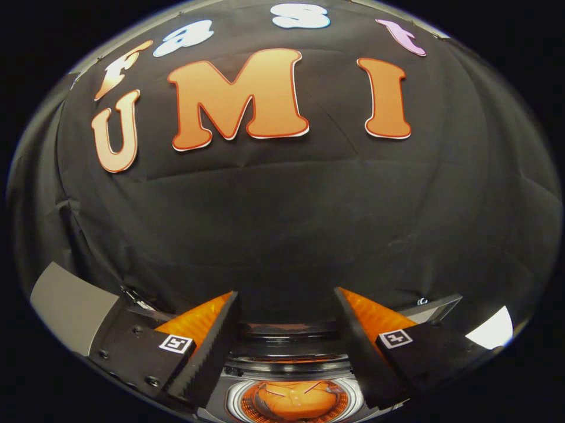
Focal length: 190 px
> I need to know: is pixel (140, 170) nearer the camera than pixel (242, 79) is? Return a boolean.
False
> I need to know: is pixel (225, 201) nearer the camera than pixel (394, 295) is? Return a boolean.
True
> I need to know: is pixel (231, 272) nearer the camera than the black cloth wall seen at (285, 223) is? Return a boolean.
False
